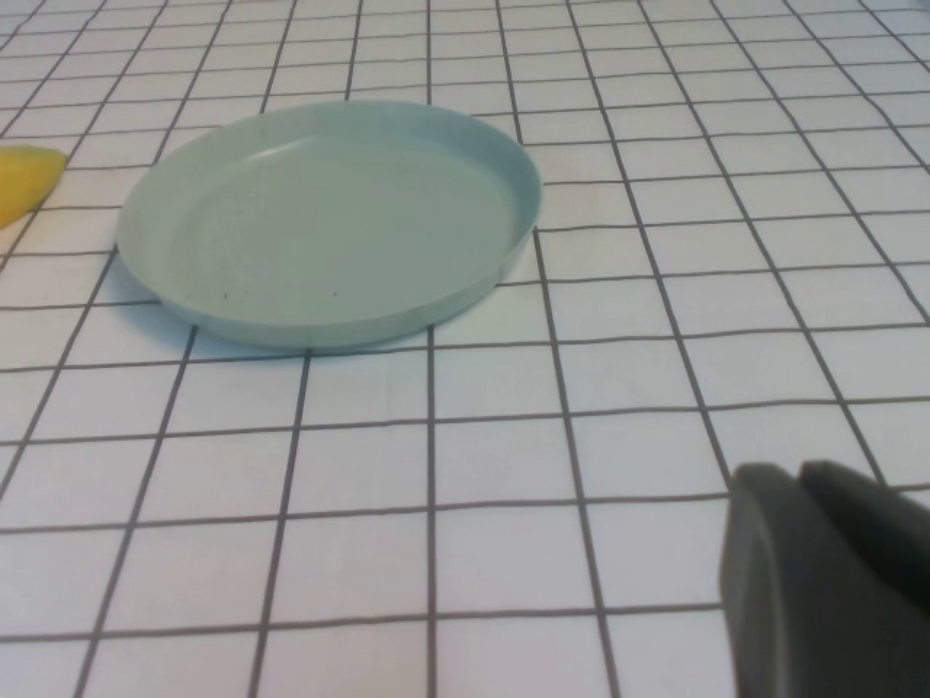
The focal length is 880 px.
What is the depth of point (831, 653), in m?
0.07
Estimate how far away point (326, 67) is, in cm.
56.4
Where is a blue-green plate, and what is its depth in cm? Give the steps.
Location: (327, 218)
Opposite edges: (122, 261), (540, 191)
Span in the image = √((540 − 122)² + (261 − 191)²) = 424 px
Real span ≈ 19.2 cm
Depth = focal length × real span / span in the image = 880 × 19.2 / 424 = 39.8 cm
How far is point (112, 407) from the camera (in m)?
0.34
